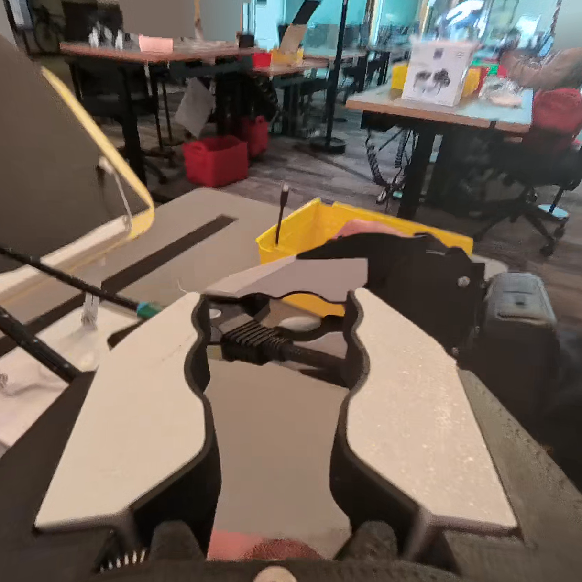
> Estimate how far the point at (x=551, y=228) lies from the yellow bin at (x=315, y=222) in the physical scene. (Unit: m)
Looks like 2.626 m.
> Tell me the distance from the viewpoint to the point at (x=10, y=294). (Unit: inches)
Close to 13.3 in.
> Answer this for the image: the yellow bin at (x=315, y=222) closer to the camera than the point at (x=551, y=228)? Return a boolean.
True
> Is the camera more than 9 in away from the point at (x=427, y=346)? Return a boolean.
False
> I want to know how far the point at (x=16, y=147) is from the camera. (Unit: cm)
40.9 cm.
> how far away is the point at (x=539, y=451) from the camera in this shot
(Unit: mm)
Estimated at 71 mm.
